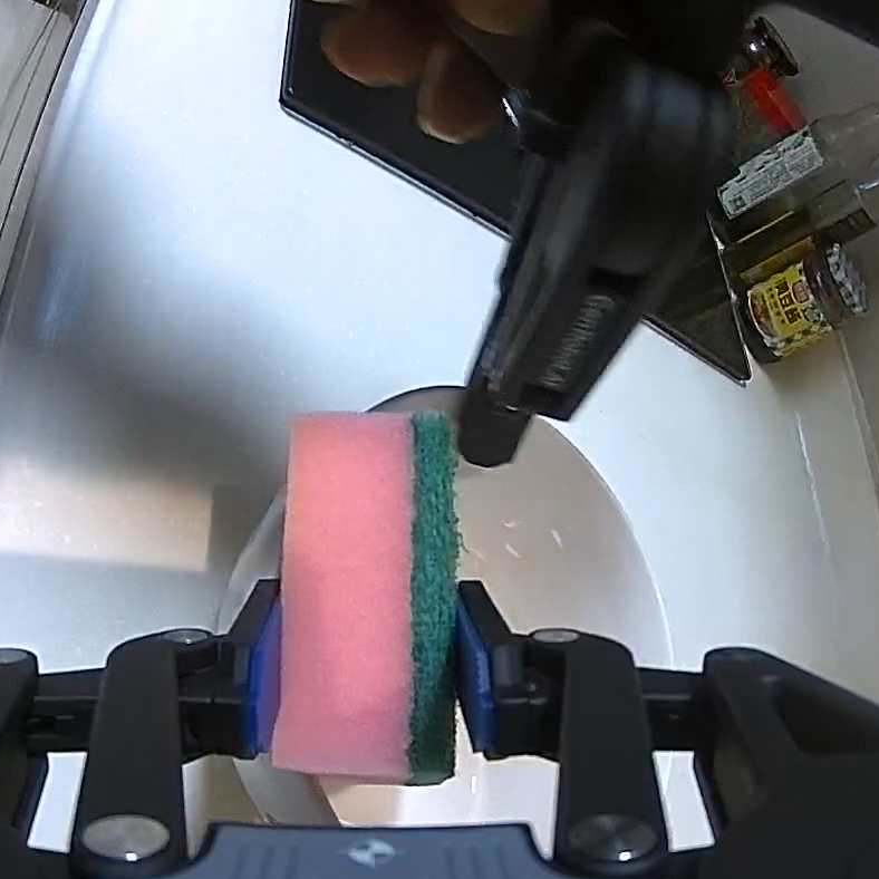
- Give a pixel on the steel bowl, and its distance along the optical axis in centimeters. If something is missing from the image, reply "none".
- none
